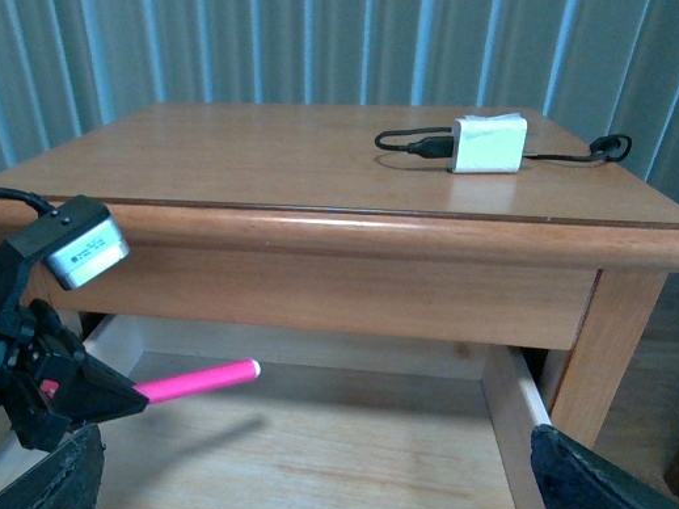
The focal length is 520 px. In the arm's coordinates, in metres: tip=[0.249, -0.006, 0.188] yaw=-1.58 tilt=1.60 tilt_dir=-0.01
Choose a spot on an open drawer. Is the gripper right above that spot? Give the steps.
Open drawer: pixel (317, 459)
Where the gripper would land: below the image
Offset right in the image ≈ 0.024 m
Offset up in the image ≈ 0.232 m
Image right, in the arm's axes = (cos(yaw), sin(yaw)) = (cos(-1.58), sin(-1.58)) = (-0.009, -1.000)
Image up, in the arm's axes = (-sin(yaw), cos(yaw)) = (1.000, -0.009)
Move = offset right · image right + offset up · image up = 0.024 · (-0.009, -1.000) + 0.232 · (1.000, -0.009) = (0.232, -0.026) m
Goal = tip + move = (0.249, -0.006) + (0.232, -0.026) = (0.481, -0.032) m
Distance to move = √(0.232² + (-0.026)²) = 0.233 m
Lined up (within 0.02 m)? 0.233 ≥ 0.02, so no
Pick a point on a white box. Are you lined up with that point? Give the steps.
White box: pixel (488, 143)
Where the gripper would land: below the image
Offset right in the image ≈ 0.147 m
Offset up in the image ≈ 0.305 m
Image right, in the arm's axes = (cos(yaw), sin(yaw)) = (cos(-1.58), sin(-1.58)) = (-0.009, -1.000)
Image up, in the arm's axes = (-sin(yaw), cos(yaw)) = (1.000, -0.009)
Move = offset right · image right + offset up · image up = 0.147 · (-0.009, -1.000) + 0.305 · (1.000, -0.009) = (0.304, -0.150) m
Goal = tip + move = (0.249, -0.006) + (0.304, -0.150) = (0.553, -0.156) m
Distance to move = √(0.304² + (-0.150)²) = 0.339 m
Lined up (within 0.02 m)? 0.339 ≥ 0.02, so no
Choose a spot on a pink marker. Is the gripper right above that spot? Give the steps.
Pink marker: pixel (197, 381)
Where the gripper would land: below the image
Offset right in the image ≈ -0.060 m
Offset up in the image ≈ 0.211 m
Image right, in the arm's axes = (cos(yaw), sin(yaw)) = (cos(-1.58), sin(-1.58)) = (-0.009, -1.000)
Image up, in the arm's axes = (-sin(yaw), cos(yaw)) = (1.000, -0.009)
Move = offset right · image right + offset up · image up = -0.060 · (-0.009, -1.000) + 0.211 · (1.000, -0.009) = (0.212, 0.058) m
Goal = tip + move = (0.249, -0.006) + (0.212, 0.058) = (0.461, 0.052) m
Distance to move = √(0.212² + 0.058²) = 0.220 m
Lined up (within 0.02 m)? 0.220 ≥ 0.02, so no
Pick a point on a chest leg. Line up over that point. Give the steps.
Chest leg: pixel (619, 341)
Where the gripper would land: below the image
Offset right in the image ≈ 0.216 m
Offset up in the image ≈ 0.212 m
Image right, in the arm's axes = (cos(yaw), sin(yaw)) = (cos(-1.58), sin(-1.58)) = (-0.009, -1.000)
Image up, in the arm's axes = (-sin(yaw), cos(yaw)) = (1.000, -0.009)
Move = offset right · image right + offset up · image up = 0.216 · (-0.009, -1.000) + 0.212 · (1.000, -0.009) = (0.210, -0.218) m
Goal = tip + move = (0.249, -0.006) + (0.210, -0.218) = (0.459, -0.224) m
Distance to move = √(0.210² + (-0.218)²) = 0.303 m
Lined up to begin with (within 0.02 m)? 0.303 ≥ 0.02, so no
